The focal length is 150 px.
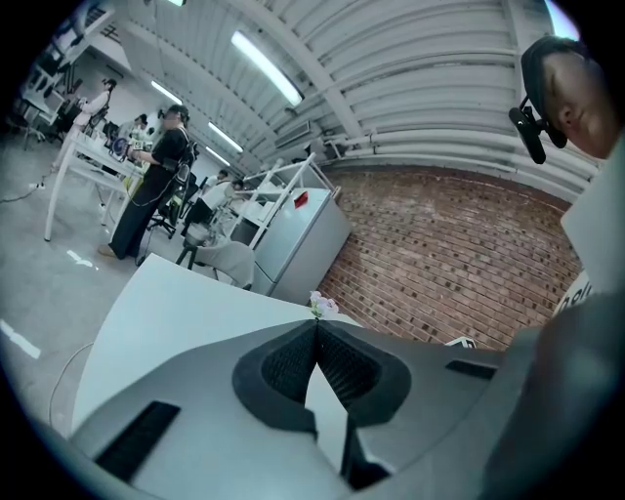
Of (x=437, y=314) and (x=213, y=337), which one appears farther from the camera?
(x=437, y=314)

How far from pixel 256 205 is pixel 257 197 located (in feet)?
1.57

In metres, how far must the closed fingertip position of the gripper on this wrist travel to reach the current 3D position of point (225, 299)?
0.42

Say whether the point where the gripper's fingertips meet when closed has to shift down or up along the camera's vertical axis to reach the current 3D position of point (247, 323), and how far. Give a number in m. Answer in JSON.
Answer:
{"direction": "down", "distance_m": 0.165}

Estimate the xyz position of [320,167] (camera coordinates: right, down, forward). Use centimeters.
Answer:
(11.0, -155.1, 266.2)

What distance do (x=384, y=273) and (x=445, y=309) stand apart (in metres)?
0.57

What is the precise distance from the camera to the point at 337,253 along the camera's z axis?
151.6cm

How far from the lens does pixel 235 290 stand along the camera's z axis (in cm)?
49.4

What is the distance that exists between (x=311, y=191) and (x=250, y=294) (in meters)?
1.04

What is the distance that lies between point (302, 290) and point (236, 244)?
27.95 inches

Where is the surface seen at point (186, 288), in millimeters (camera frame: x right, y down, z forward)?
(-350, 113, 317)

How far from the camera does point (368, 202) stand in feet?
5.43

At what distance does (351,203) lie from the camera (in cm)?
181.6

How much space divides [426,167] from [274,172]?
210.7cm

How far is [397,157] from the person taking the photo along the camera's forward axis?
57.22 inches

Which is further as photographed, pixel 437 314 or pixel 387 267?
pixel 387 267

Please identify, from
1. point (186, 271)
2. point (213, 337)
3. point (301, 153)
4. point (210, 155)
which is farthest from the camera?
point (210, 155)

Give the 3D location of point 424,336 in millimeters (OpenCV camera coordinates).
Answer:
(794, 652, 829)

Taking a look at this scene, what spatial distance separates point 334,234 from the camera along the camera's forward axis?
4.543 ft

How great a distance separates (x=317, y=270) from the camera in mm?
1398

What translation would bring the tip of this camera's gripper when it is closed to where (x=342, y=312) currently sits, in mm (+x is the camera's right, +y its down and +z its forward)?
(244, 552, 1180)

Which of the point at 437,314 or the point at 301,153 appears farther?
the point at 301,153

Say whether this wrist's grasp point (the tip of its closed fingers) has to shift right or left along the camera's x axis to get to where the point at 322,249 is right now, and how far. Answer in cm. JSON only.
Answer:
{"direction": "right", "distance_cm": 6.2}

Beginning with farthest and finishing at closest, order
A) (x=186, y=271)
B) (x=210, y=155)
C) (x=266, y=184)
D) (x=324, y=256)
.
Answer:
(x=210, y=155)
(x=266, y=184)
(x=324, y=256)
(x=186, y=271)

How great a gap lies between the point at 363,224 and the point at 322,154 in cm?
156.3

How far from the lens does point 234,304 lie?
0.41m

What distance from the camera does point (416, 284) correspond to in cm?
102.5
